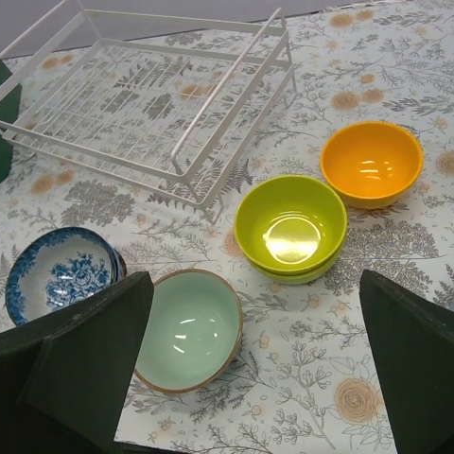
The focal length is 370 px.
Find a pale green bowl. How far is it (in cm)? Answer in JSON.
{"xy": [192, 340], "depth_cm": 40.6}
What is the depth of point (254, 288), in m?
0.43
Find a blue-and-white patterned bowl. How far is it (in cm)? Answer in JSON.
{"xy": [70, 264], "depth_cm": 43.3}
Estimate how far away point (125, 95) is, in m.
0.67
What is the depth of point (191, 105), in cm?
61.6
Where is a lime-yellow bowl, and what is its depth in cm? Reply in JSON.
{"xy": [290, 219], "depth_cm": 42.3}
